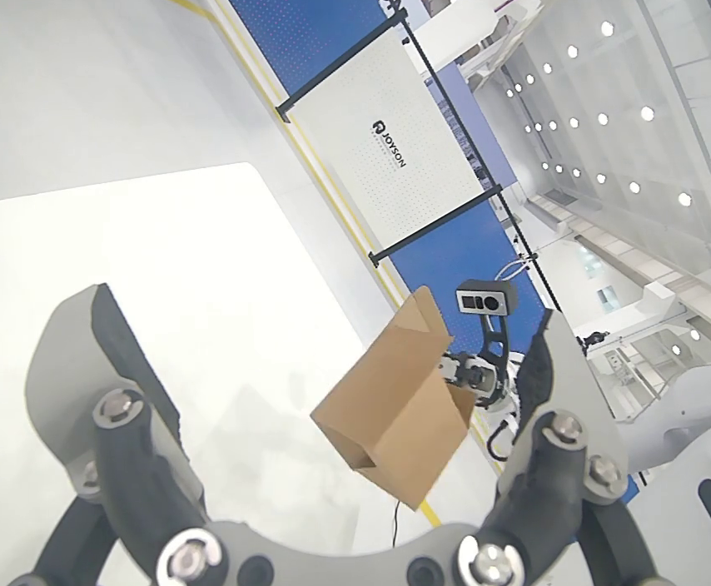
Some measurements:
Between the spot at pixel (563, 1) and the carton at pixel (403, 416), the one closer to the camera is the carton at pixel (403, 416).
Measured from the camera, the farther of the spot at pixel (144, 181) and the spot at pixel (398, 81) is the spot at pixel (398, 81).
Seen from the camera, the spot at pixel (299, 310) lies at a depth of 29.3 inches.
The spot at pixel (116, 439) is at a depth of 2.7 inches.
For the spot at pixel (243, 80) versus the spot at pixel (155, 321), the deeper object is the spot at pixel (243, 80).
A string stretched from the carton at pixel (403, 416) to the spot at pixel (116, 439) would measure 9.4 inches.
